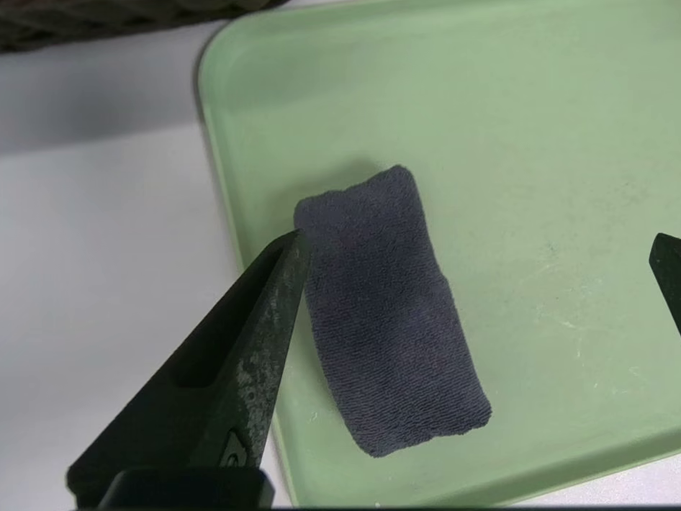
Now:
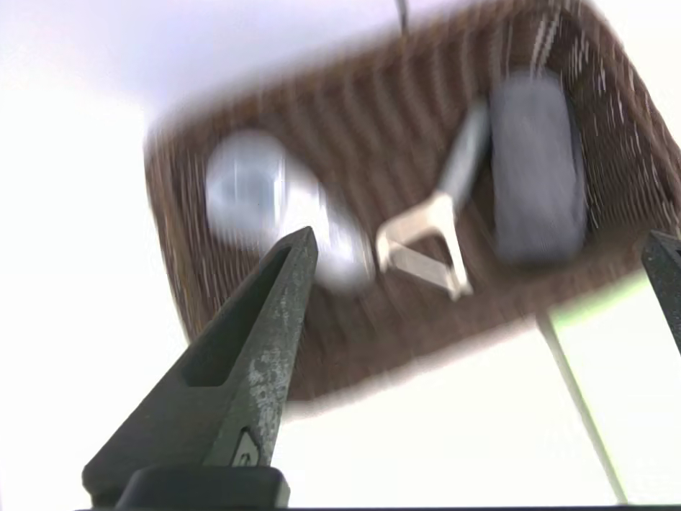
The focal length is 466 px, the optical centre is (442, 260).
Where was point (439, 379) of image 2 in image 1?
[33, 173]
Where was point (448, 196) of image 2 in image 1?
out of view
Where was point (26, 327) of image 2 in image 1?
out of view
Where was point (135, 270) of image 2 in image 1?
out of view
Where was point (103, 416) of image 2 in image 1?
out of view
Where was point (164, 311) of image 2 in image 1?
out of view
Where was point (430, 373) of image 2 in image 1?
[18, 162]
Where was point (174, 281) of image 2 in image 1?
out of view
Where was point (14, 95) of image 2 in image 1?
out of view
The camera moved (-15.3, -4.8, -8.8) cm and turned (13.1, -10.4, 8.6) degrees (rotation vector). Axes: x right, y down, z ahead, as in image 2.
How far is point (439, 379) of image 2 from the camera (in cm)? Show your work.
In image 1: (33, 173)
Lens distortion: small
With the camera's turn undone = (33, 173) rotated by (-13.1, 10.4, -8.6) degrees = (164, 333)
Disparity in x = 164 − 439 = -275 px
Pixels from centre = 164 − 442 = -278 px
Depth = (focal length × move right − pixels from centre × move ahead) ÷ disparity = (466 × (-15.3) − (-278) × (-8.8)) ÷ (-275) = (-7129.8 − 2446.4) ÷ (-275) = -9576.2 ÷ (-275) = 34.8 cm
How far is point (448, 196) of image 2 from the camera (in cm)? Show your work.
In image 1: out of view, so can't triangulate
Estimated depth ≈ 36.4 cm
